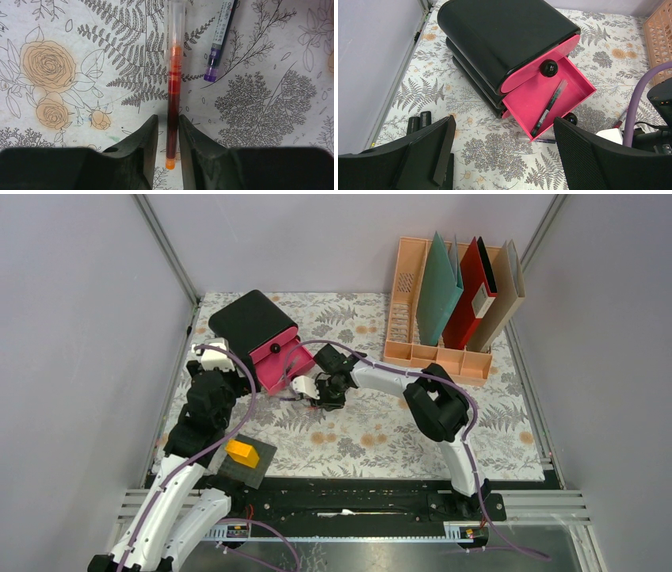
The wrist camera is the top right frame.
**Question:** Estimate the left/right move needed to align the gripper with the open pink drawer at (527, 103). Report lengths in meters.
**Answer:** Roughly 0.046 m to the right for the open pink drawer at (527, 103).

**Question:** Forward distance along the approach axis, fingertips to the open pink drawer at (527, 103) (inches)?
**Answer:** Roughly 5.1 in.

